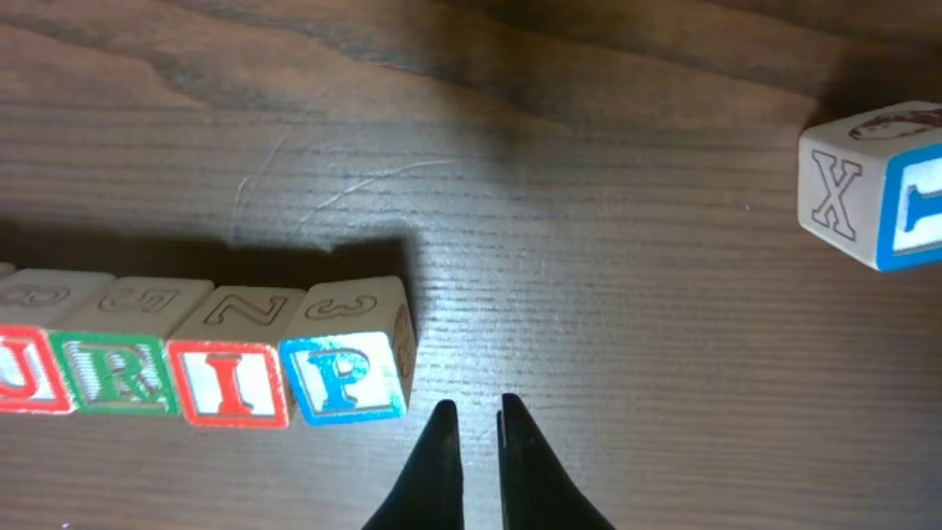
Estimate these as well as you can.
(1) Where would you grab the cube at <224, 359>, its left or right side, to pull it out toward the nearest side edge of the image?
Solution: left
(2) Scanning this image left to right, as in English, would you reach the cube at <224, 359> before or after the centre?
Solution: before
